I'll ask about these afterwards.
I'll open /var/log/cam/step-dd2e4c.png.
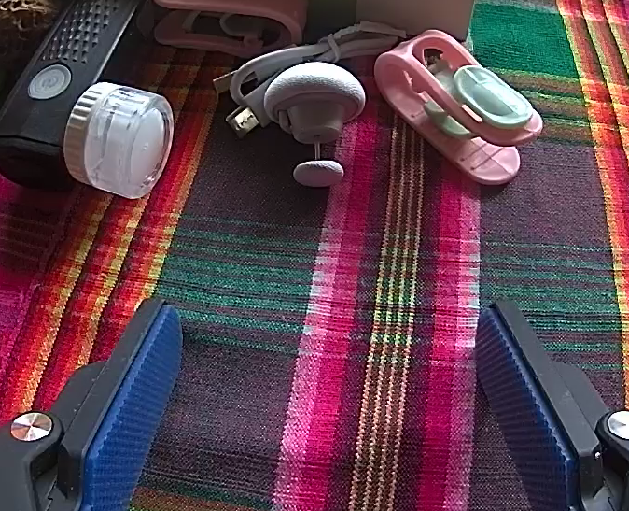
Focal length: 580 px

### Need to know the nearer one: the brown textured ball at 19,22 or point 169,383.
point 169,383

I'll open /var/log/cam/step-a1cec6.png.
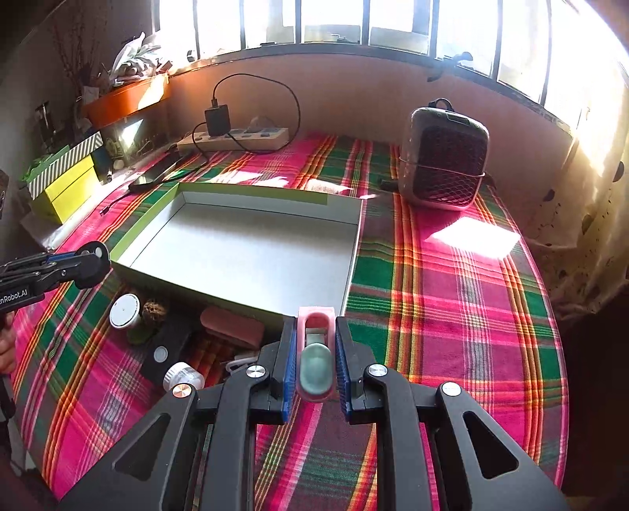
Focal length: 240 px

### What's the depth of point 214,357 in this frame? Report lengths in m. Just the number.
0.165

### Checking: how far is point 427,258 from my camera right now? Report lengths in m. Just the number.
0.234

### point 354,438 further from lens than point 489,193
nope

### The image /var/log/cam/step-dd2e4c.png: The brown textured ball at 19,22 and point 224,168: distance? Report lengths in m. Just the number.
0.083

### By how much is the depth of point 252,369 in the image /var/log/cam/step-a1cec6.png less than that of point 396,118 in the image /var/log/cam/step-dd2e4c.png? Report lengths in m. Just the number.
0.084

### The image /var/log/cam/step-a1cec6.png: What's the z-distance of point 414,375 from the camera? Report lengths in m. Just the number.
0.154

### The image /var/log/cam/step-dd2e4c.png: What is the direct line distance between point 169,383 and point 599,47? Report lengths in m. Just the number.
0.175

